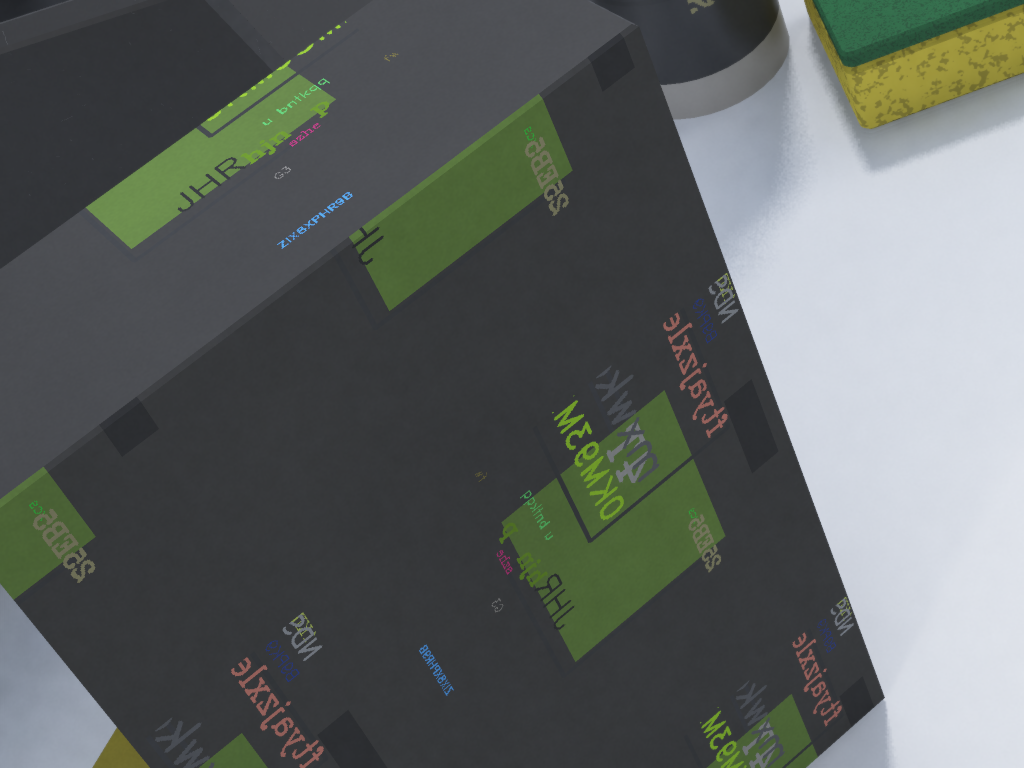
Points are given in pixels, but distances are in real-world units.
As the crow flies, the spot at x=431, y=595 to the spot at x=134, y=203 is 9.3 cm.
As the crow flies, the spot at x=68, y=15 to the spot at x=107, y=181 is 8.2 cm.
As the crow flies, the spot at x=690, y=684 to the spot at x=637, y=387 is 8.5 cm.
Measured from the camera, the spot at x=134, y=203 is 37.8 cm away.
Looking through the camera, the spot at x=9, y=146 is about 52.3 cm away.
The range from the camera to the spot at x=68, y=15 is 47.5 cm.
